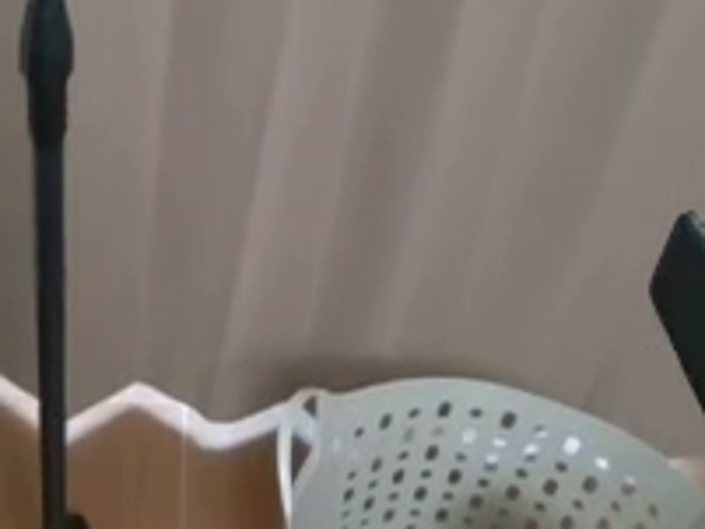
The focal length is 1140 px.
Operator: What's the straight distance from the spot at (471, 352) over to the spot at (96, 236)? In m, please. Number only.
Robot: 0.49
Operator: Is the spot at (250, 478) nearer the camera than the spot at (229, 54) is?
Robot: no
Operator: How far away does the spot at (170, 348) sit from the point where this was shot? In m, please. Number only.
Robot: 1.46
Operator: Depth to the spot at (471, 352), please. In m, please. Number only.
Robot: 1.47
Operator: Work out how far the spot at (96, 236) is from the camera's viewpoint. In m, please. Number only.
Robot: 1.31
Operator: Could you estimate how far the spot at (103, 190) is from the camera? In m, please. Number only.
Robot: 1.27
